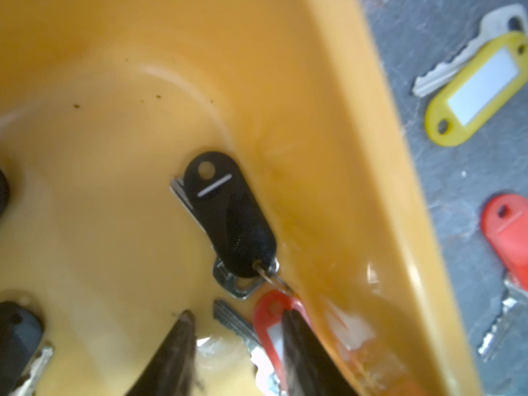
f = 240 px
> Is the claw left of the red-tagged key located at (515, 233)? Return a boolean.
True
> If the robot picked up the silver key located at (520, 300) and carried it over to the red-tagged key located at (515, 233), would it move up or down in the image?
Up.
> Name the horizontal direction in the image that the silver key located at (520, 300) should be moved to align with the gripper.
Left.
